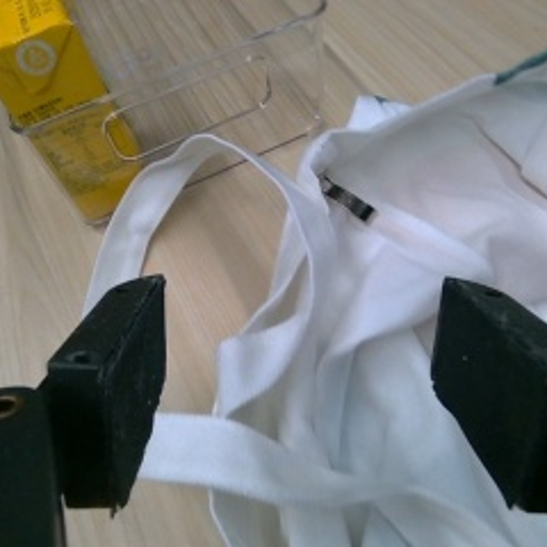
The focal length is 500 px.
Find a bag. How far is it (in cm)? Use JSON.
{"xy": [543, 188], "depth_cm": 23.3}
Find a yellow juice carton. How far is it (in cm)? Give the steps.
Pixel: (33, 62)
Endpoints: (13, 120), (99, 73)
Apparent size = sqrt((99 - 13)**2 + (120 - 73)**2) = 98 px
Actual size ~ 4.1 cm
Distance from the camera = focal length * actual size / apparent size = 500 * 4.1 / 98 = 20.9 cm
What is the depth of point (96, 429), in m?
0.069
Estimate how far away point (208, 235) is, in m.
0.269
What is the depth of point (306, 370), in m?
0.187
